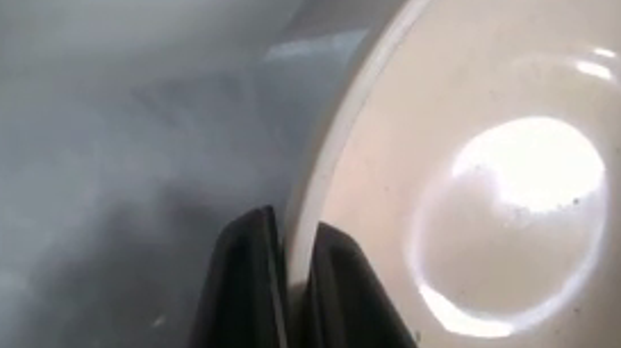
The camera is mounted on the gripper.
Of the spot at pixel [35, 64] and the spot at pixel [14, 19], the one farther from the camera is the spot at pixel [35, 64].
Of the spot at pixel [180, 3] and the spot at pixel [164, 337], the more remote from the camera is the spot at pixel [164, 337].
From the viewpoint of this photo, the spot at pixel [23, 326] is 0.677 meters away.
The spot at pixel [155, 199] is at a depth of 0.741 meters.
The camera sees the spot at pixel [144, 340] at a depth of 0.715 meters.
